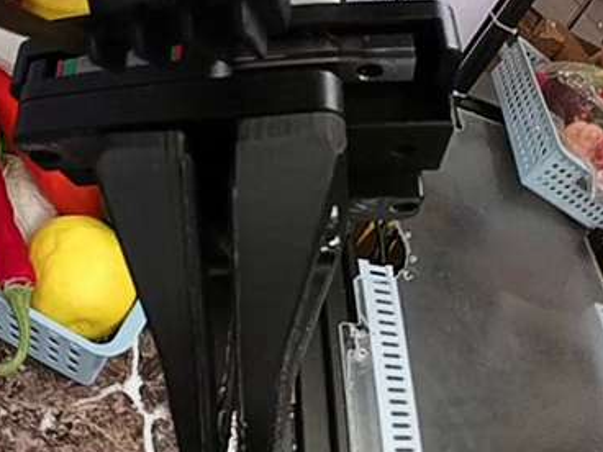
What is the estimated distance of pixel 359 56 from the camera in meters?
0.112

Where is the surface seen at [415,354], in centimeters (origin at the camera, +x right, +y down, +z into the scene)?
(10.5, 11.7, 49.9)

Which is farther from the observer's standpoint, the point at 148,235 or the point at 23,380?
the point at 23,380

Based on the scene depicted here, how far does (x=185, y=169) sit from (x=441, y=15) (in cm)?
6.1

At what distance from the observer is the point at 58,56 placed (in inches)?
4.65

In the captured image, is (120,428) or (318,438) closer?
(120,428)

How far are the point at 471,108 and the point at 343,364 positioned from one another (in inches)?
20.60

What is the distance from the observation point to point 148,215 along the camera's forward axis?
10.8cm

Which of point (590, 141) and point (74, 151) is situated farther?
point (590, 141)

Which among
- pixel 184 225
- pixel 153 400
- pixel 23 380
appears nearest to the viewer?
pixel 184 225

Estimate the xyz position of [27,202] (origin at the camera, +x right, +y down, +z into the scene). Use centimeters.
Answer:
(-19.1, -1.6, 36.1)

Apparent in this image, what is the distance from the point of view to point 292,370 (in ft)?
0.367

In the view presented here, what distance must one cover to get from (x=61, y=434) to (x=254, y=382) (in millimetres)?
293

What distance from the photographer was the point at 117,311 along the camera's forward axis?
31.4 centimetres

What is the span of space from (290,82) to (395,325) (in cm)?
43.0

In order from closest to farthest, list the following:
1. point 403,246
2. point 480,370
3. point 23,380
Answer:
1. point 23,380
2. point 480,370
3. point 403,246

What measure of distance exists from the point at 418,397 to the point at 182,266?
0.413 metres

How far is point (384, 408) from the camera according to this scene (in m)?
0.450

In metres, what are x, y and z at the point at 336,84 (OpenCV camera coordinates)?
(0.007, -0.027, 0.106)

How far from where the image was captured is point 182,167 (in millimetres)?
108

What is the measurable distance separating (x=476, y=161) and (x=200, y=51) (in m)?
0.686

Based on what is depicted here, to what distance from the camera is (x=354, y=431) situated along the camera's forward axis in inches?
16.77

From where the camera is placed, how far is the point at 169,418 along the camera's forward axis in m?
0.373
